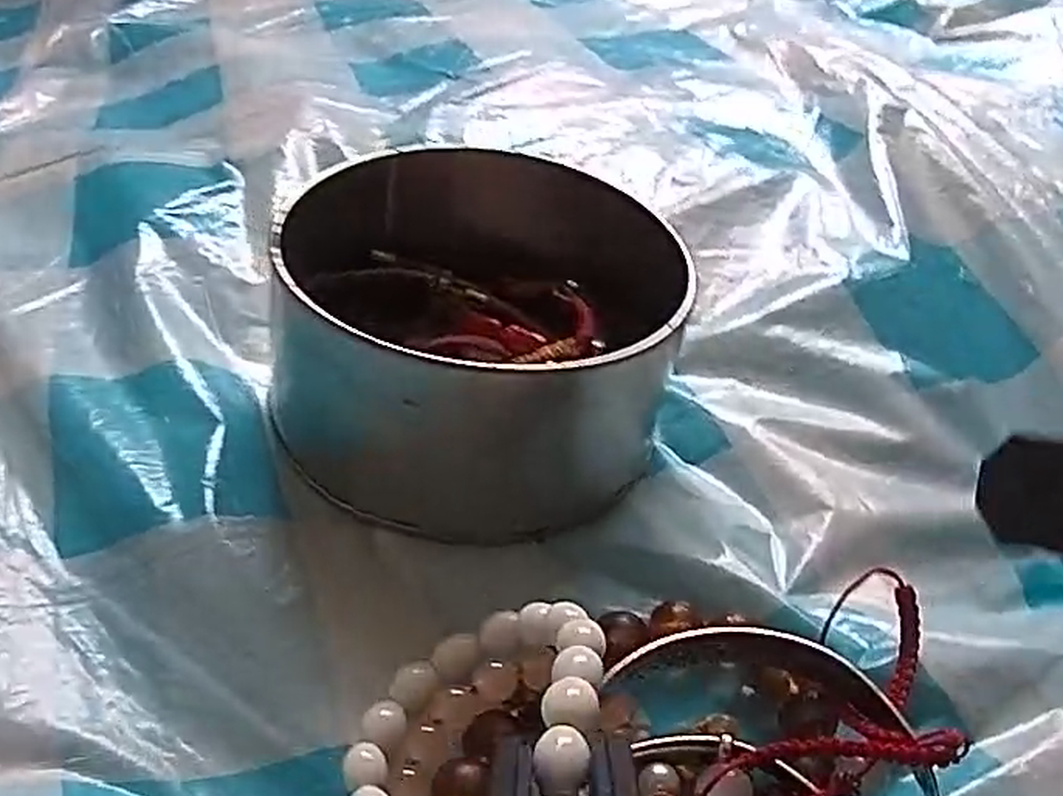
Find the true width of the tin seen at (479, 387). Tell me briefly. Answer: About 8.5cm across.
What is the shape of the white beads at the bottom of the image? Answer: Round, like small spheres.
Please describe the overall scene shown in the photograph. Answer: An open metal container holding several reddish and dark items stands on a surface covered with shiny, wrinkled plastic. In front of it is a cluster of jewellery, including white and brown beads, a metallic band and a braided red cord. A dark object is partly visible at the right edge.
Quick one: depth of the tin seen at (479, 387)? Tell me briefly. Answer: 18.2cm.
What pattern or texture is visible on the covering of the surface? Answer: The covering is wrinkled, shiny and translucent, with blue-green and whitish patches showing.
